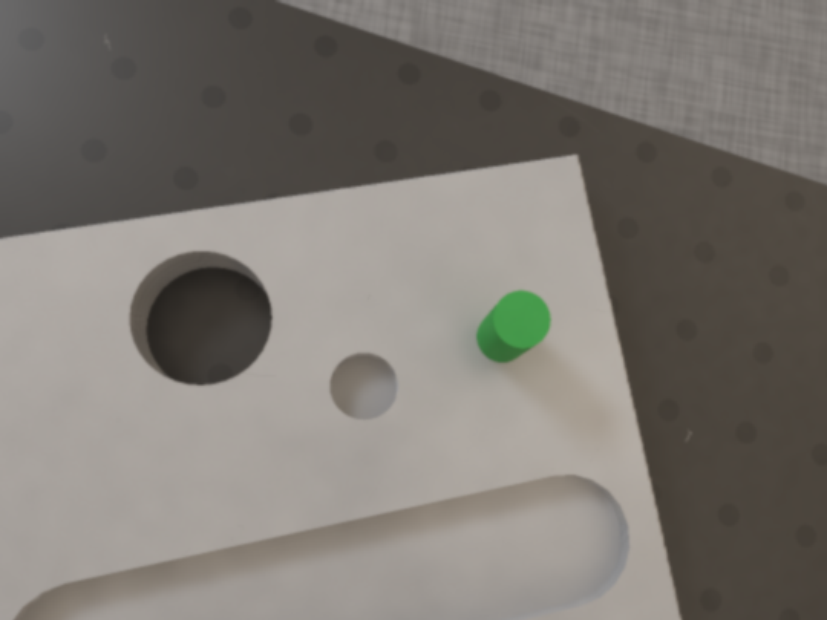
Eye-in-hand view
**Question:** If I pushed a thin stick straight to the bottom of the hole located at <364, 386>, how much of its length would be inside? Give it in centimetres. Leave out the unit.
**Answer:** 0.6

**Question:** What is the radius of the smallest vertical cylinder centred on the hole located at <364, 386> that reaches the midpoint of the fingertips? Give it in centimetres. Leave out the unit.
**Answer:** 5.2

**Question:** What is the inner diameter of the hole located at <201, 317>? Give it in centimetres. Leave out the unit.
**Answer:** 2.9

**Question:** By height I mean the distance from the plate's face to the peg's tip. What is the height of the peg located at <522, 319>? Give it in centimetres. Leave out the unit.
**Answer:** 2.3

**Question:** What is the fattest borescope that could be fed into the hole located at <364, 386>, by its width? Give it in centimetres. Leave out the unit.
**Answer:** 1.4

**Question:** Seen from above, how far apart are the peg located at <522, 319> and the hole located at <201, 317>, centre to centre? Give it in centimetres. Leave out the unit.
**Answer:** 6.4

